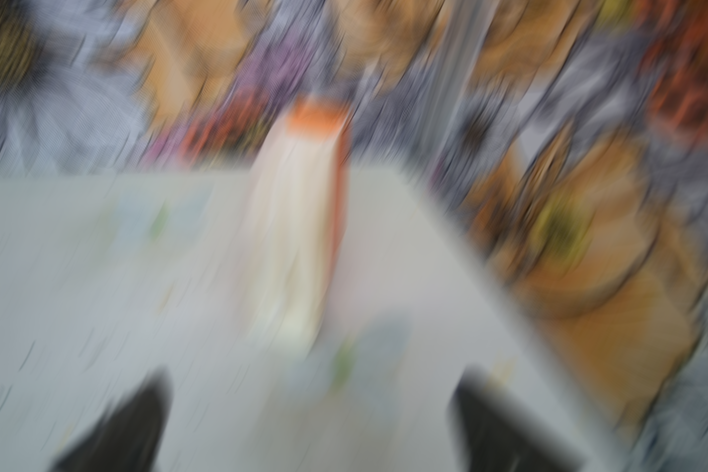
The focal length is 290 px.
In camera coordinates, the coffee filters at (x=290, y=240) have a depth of 210 millimeters.
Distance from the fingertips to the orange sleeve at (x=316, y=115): 197 millimeters.
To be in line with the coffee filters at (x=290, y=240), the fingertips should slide 13 millimeters left.
